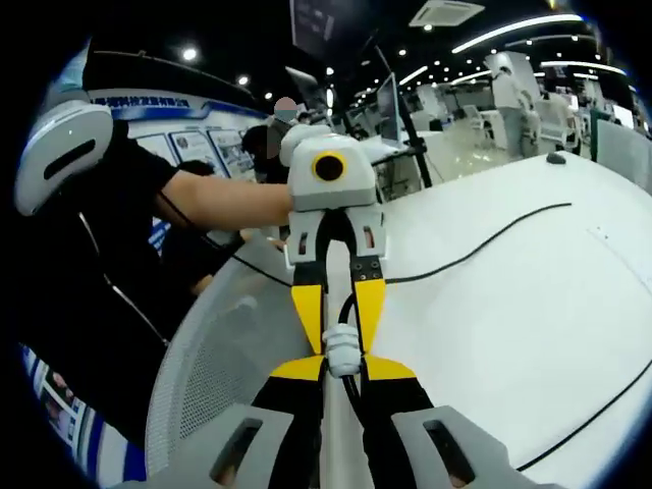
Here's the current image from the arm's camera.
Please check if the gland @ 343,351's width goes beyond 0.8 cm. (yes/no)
yes
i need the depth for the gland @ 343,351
Close to 10.9 cm.
